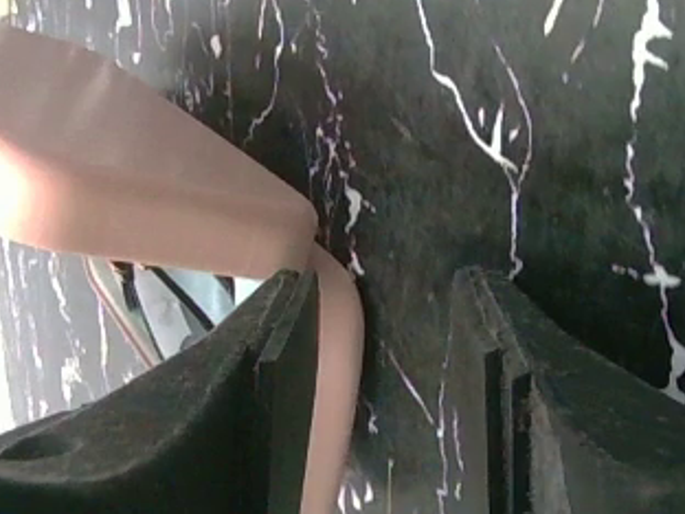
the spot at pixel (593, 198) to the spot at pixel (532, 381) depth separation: 36 mm.
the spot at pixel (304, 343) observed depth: 129 mm.
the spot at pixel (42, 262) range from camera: 525 mm.
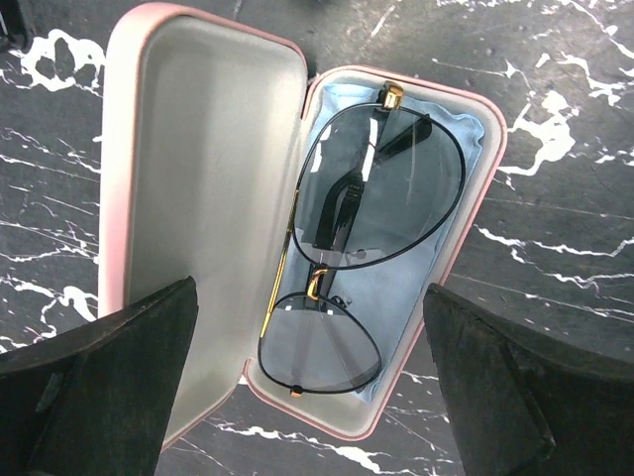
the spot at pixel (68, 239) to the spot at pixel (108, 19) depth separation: 48 mm.
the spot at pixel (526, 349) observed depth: 82 mm.
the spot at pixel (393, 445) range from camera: 215 mm.
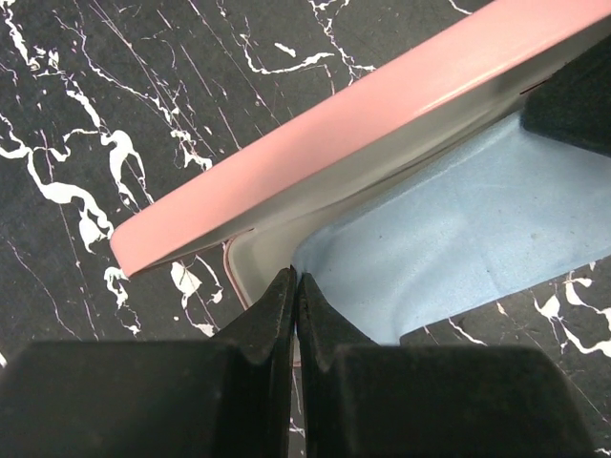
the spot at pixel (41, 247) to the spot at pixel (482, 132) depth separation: 74 mm.
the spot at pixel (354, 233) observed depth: 156 mm.
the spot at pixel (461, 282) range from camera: 160 mm.
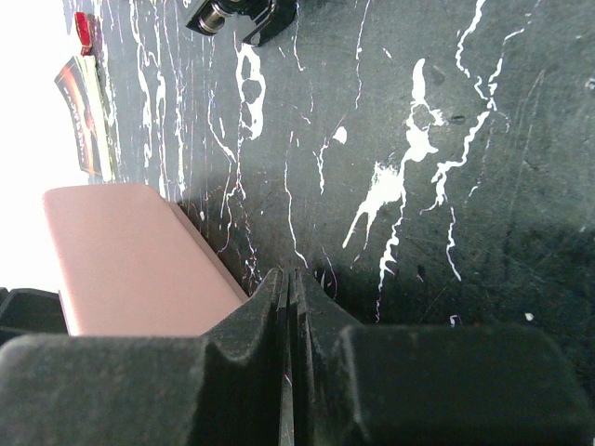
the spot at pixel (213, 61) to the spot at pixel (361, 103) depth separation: 76 mm.
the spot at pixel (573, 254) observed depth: 76 mm.
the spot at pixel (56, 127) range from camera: 600 mm.
